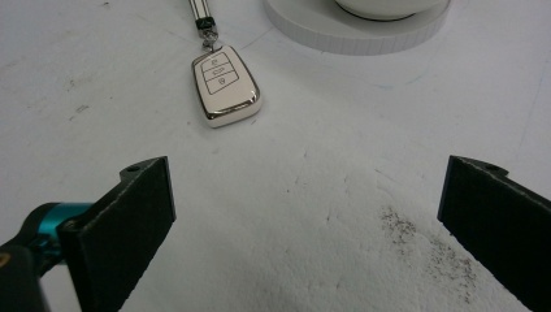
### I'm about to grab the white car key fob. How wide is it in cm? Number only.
3.6

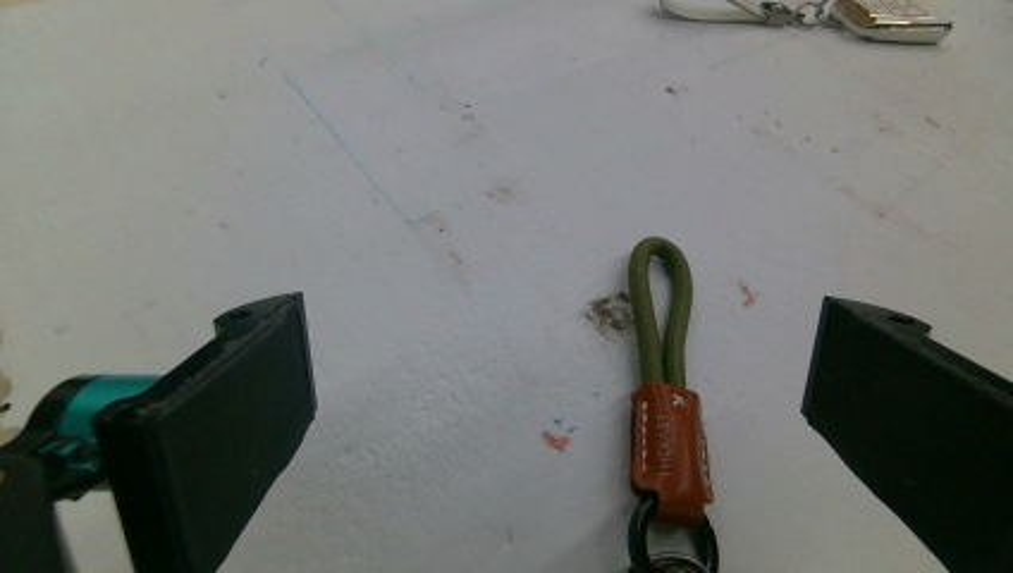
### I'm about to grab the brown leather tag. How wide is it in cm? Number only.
2.2

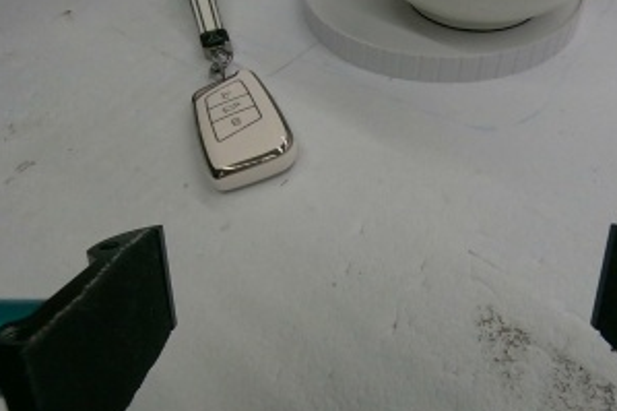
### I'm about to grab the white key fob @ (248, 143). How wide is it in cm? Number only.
3.6

